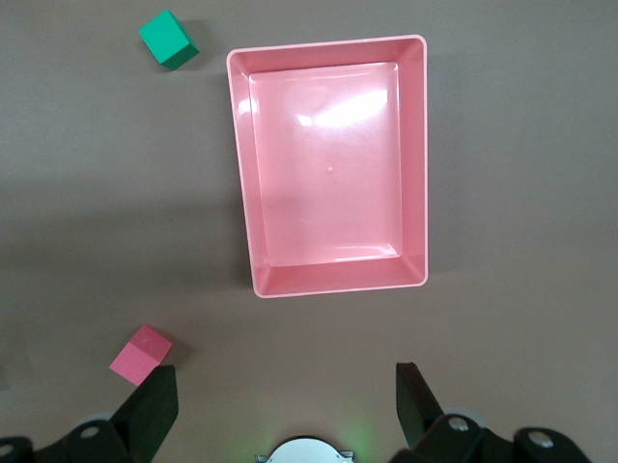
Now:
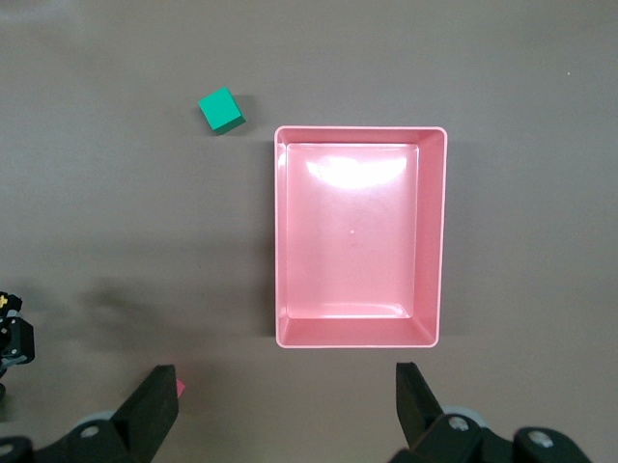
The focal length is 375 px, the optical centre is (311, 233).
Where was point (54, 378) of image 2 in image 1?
[40, 345]
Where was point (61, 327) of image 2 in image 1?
[36, 295]
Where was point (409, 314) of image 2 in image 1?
[398, 253]
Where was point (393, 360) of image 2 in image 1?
[384, 301]
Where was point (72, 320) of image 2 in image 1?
[47, 287]
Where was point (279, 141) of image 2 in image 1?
[235, 70]
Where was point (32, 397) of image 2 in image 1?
[21, 365]
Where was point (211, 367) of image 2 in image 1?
[197, 322]
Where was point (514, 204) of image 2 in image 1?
[508, 123]
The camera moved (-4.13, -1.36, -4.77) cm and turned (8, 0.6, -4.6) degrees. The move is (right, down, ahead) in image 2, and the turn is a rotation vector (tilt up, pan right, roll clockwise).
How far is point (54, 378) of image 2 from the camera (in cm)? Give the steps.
In image 1: (40, 345)
Lens distortion: small
Without the rotation = (40, 345) rotated by (-8, -0.6, 4.6) degrees = (9, 382)
Shift in x = 9 - 54 = -45 px
Pixels from centre = 9 - 311 = -302 px
Depth = (focal length · move right - pixels from centre · move ahead) / shift = (375 · (-4.13) - (-302) · (-4.77)) / (-45) = (-1548.75 - 1440.54) / (-45) = -2989.29 / (-45) = 66.4 cm
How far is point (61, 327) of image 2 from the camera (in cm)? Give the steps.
In image 1: (36, 295)
Lens distortion: small
Without the rotation = (36, 295) rotated by (-8, -0.6, 4.6) degrees = (15, 327)
Shift in x = 15 - 61 = -46 px
Pixels from centre = 15 - 311 = -296 px
Depth = (focal length · move right - pixels from centre · move ahead) / shift = (375 · (-4.13) - (-296) · (-4.77)) / (-46) = (-1548.75 - 1411.92) / (-46) = -2960.67 / (-46) = 64.4 cm
